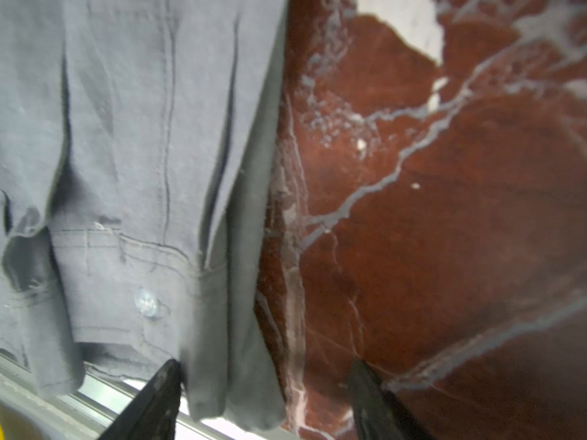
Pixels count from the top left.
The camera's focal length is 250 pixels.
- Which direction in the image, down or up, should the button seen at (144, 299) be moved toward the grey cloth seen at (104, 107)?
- Up
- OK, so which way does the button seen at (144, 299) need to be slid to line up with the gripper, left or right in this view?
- Right
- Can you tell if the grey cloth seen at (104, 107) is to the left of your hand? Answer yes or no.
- Yes
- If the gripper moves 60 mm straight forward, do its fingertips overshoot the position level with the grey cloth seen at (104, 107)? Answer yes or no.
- Yes
